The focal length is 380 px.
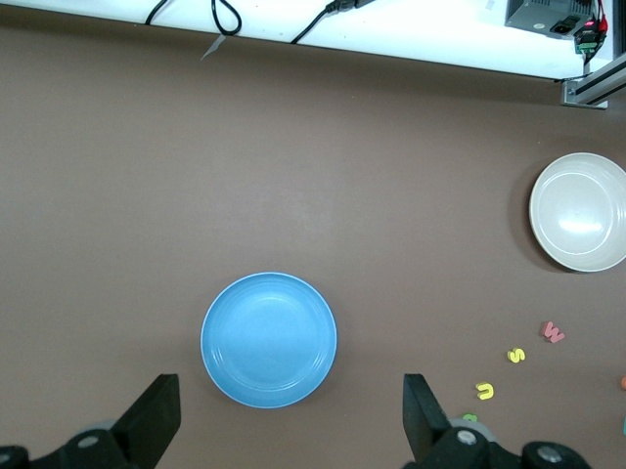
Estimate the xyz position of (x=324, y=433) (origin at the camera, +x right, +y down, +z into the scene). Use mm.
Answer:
(13, 298, 576)

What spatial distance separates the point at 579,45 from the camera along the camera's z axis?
2.162 feet

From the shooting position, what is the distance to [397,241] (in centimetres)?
60.7

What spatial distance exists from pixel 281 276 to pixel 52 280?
0.337m

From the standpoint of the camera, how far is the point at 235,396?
546 mm

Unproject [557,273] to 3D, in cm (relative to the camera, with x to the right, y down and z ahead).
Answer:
(40.3, 5.8, 62.9)

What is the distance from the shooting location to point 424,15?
64.1 cm

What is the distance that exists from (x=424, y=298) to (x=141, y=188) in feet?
1.555

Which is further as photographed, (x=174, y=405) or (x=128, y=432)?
(x=174, y=405)

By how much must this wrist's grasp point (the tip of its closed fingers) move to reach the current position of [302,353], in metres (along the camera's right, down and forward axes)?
(-0.010, 0.111, 0.407)

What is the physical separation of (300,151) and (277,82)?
12.0 cm

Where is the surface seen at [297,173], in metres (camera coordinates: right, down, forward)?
(-0.029, -0.103, 0.600)

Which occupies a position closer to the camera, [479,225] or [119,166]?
[119,166]

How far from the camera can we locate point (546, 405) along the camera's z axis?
0.612 m

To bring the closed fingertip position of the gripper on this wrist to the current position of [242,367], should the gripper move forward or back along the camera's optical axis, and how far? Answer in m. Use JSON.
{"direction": "forward", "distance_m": 0.398}

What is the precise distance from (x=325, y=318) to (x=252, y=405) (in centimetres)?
16.2

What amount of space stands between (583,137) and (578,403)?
1.474 ft

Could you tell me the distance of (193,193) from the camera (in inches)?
22.92

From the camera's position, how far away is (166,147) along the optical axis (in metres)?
0.583

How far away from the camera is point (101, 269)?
562mm

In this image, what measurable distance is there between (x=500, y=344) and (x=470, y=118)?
0.377 m

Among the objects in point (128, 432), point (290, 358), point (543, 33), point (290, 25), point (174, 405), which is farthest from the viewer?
point (543, 33)

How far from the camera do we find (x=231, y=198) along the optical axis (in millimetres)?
587

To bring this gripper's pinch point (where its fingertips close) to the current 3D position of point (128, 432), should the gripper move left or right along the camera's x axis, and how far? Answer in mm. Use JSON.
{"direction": "left", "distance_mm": 46}

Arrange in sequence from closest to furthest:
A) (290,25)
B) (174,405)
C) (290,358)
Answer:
1. (174,405)
2. (290,358)
3. (290,25)

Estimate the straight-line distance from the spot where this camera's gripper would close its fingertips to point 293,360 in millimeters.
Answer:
424

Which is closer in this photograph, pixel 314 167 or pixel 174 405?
pixel 174 405
